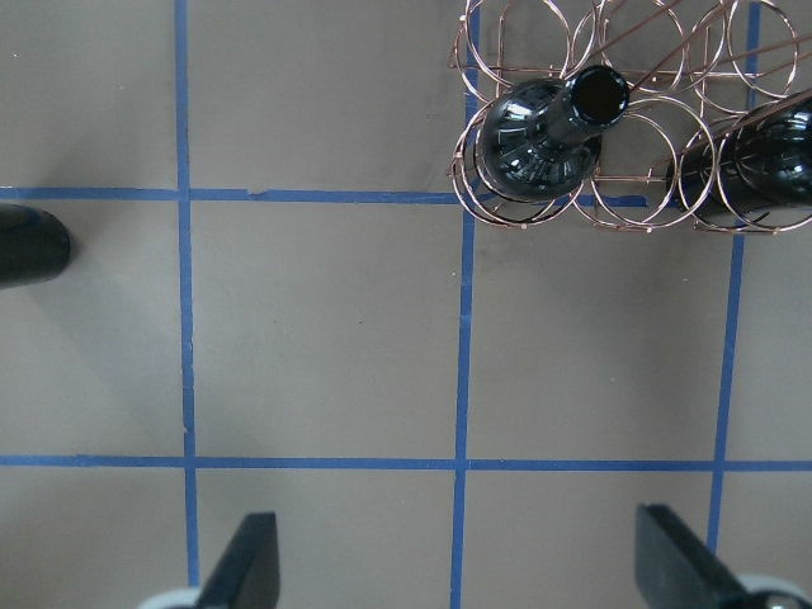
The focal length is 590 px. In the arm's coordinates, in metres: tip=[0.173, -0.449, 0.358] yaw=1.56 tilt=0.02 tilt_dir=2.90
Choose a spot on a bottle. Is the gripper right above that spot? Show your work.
Bottle: at (539, 133)
Spot straight below the gripper: (421, 341)
Error right in the image ≈ 0.062 m
Error up in the image ≈ 0.139 m
Image right, in the arm's axes = (cos(yaw), sin(yaw)) = (cos(1.56), sin(1.56)) = (0.011, 1.000)
Image up, in the arm's axes = (-sin(yaw), cos(yaw)) = (-1.000, 0.011)
Move = error right * image right + error up * image up = 0.062 * (0.011, 1.000) + 0.139 * (-1.000, 0.011) = (-0.138, 0.064) m
New position = tip + move = (0.173, -0.449) + (-0.138, 0.064) = (0.035, -0.385) m
Distance to move = sqrt((-0.138)^2 + 0.064^2) = 0.152 m
Lined up (within 0.02 m)? 0.152 >= 0.02, so no
